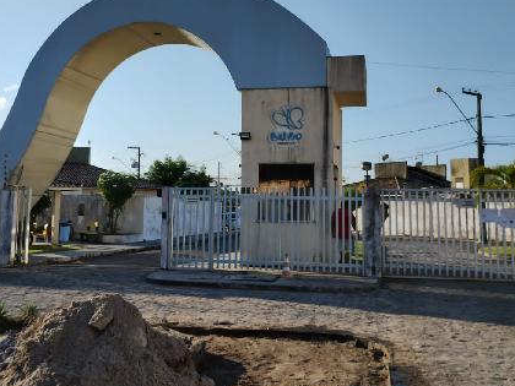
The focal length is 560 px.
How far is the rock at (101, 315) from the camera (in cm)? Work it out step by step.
Edges: (110, 305), (94, 330)
True span ~ 21.4 cm
Span in pixels = sqrt((110 - 94)**2 + (330 - 305)**2) = 30 px
Distance from the camera = focal length * true span / span in pixels = 560 * 21.4 / 30 = 399.5 cm
